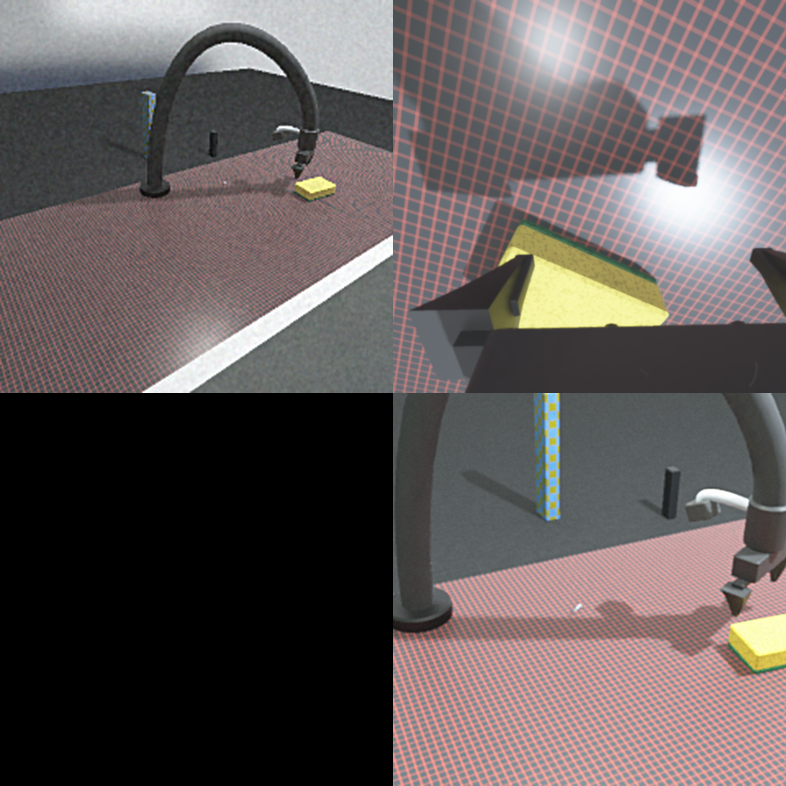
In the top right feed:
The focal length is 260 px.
How far into the scene is the sponge located at x=581, y=284, counting from the camera? Report lengths in centimeters. Reply in plain English.

14.0 cm or so.

Which is the far one, the spot at pixel x=601, y=132 or the spot at pixel x=691, y=250? Reply in plain English.

That's the spot at pixel x=691, y=250.

In this picture, how far from the camera is the spot at pixel x=462, y=80? Report lengths in centimeters. Reply in plain English.

Looks like 12.6 cm.

Taking depth into account, what's the distance between the spot at pixel x=486, y=191 and the sponge located at x=581, y=284? Report lengths in centimeters. Reply in plain English.

Roughly 7.7 cm.

